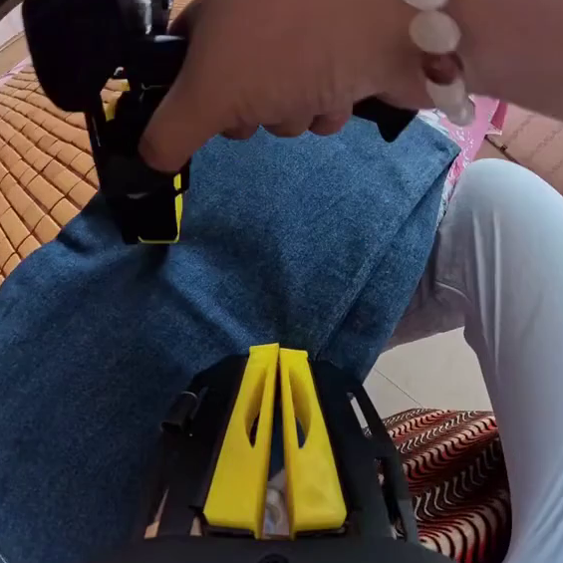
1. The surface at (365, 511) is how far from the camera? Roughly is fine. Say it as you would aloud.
five centimetres
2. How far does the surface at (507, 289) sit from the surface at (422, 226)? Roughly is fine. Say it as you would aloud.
eleven centimetres
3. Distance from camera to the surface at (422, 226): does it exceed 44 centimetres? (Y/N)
N
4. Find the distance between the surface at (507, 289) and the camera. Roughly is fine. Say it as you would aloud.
twenty-one centimetres
